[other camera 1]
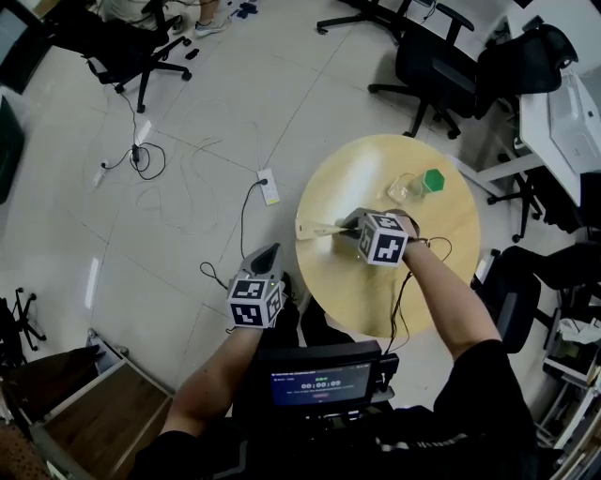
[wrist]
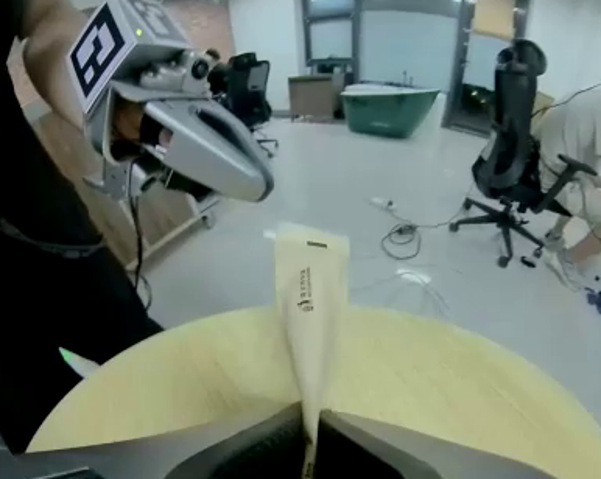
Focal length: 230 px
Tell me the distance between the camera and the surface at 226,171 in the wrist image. 7.9 inches
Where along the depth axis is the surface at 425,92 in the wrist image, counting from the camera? 111.3 inches
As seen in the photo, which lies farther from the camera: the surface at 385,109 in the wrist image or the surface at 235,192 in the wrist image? The surface at 385,109 in the wrist image
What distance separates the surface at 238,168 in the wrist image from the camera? 7.9 inches
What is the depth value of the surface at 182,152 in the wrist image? 7.4 inches
